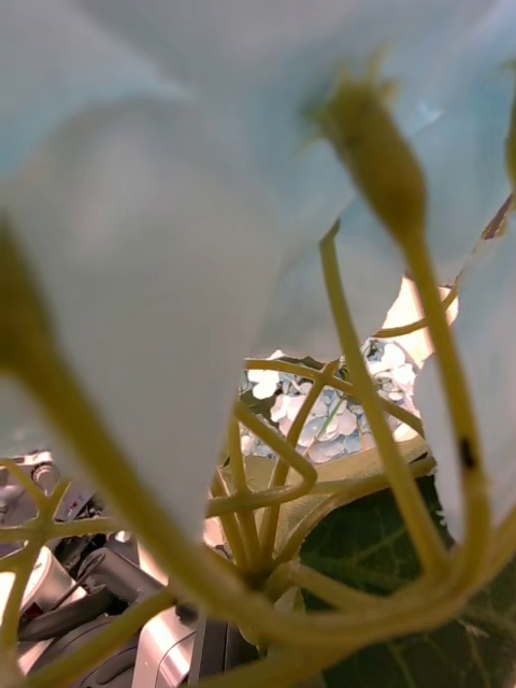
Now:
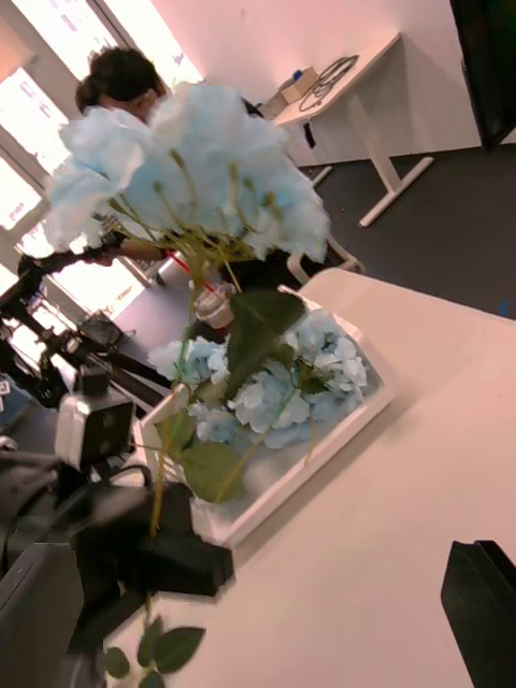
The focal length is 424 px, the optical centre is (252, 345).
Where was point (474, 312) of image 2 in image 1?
out of view
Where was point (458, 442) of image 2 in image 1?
out of view
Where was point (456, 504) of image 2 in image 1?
out of view
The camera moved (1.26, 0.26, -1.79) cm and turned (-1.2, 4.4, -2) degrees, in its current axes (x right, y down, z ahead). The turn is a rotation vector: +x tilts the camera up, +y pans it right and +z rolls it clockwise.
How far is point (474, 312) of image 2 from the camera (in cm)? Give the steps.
Match in image 1: out of view, so can't triangulate
Estimated depth: about 59.9 cm
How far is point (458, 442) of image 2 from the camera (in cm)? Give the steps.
Match in image 1: out of view, so can't triangulate
Estimated depth: about 48.9 cm
